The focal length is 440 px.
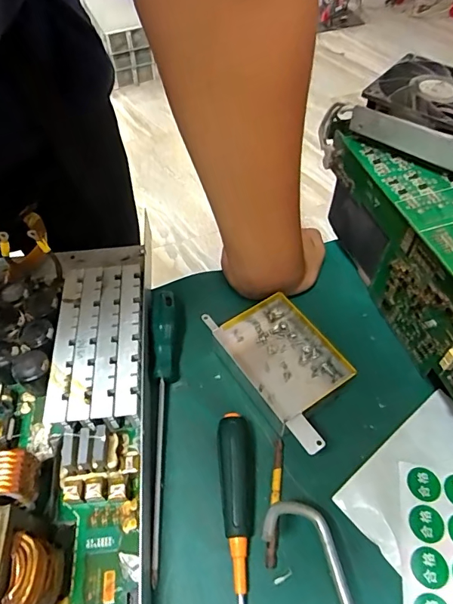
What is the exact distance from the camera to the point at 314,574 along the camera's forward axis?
30.3 cm

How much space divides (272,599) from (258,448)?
10.1cm

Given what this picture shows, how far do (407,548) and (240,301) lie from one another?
242 mm

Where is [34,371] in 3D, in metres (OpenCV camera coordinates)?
(-0.157, 0.057, 0.361)

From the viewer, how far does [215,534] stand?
0.32 meters

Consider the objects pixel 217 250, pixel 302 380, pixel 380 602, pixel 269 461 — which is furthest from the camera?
pixel 217 250

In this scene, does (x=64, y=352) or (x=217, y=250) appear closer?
(x=64, y=352)

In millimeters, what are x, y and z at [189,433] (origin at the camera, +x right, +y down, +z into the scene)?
(-31, 108, 363)

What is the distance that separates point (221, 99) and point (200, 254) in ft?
4.08

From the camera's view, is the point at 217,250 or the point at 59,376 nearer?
the point at 59,376

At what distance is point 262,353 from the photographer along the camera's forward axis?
15.78 inches

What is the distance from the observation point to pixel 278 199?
31.9 centimetres

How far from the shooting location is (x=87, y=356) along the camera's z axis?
1.205 feet

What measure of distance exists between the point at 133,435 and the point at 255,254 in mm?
176

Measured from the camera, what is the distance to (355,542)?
31.4 centimetres

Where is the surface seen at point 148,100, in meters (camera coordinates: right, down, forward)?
(-0.346, -0.890, 1.961)

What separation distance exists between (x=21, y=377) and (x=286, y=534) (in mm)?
238

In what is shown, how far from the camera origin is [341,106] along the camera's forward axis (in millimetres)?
395

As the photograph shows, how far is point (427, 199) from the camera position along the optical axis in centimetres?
34.7

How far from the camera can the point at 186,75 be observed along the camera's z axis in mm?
243

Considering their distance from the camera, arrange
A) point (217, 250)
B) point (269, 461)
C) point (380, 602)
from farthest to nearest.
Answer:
1. point (217, 250)
2. point (269, 461)
3. point (380, 602)

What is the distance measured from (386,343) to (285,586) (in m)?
0.22
